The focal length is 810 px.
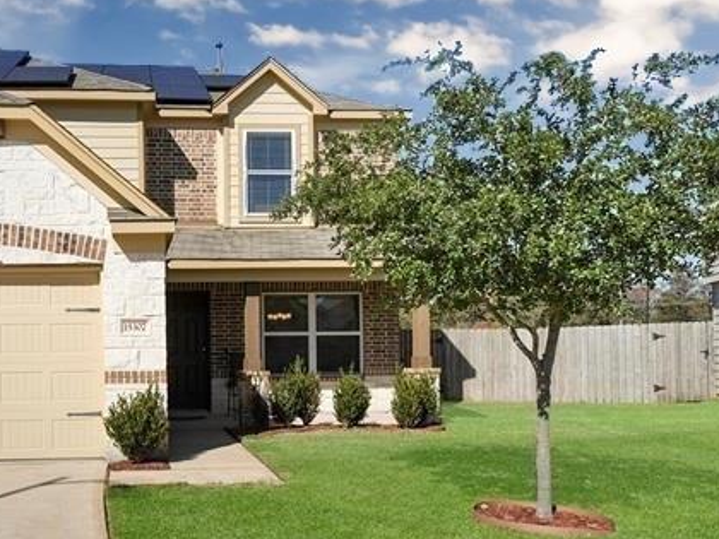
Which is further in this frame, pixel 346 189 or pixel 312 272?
pixel 312 272

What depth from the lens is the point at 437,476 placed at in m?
9.43

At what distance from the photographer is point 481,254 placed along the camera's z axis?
6822 mm

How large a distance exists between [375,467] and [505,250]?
12.9ft

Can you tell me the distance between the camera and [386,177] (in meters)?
7.42

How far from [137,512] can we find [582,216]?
4.44 meters

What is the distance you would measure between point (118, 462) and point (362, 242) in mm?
4359

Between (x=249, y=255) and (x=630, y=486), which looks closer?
(x=630, y=486)

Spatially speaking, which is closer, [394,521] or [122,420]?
[394,521]

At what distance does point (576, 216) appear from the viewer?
6.77 meters

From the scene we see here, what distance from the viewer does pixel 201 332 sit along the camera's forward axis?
1534cm

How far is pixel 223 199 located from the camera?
51.3ft

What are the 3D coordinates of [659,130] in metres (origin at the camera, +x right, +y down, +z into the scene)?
(2.27, -1.05, 7.29)

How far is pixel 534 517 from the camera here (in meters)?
7.27

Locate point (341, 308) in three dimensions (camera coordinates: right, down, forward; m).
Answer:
(-0.41, 0.75, 15.31)

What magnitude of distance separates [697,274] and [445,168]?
2767 mm

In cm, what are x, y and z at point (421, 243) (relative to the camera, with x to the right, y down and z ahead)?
(47, -19, 723)

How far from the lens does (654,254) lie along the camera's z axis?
7127mm

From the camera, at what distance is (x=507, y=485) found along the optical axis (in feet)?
29.9

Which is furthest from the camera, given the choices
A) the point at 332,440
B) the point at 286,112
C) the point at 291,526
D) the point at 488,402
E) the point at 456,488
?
the point at 488,402

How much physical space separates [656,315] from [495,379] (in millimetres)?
36016

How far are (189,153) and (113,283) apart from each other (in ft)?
21.2

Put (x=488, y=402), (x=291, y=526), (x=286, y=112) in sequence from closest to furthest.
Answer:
(x=291, y=526)
(x=286, y=112)
(x=488, y=402)
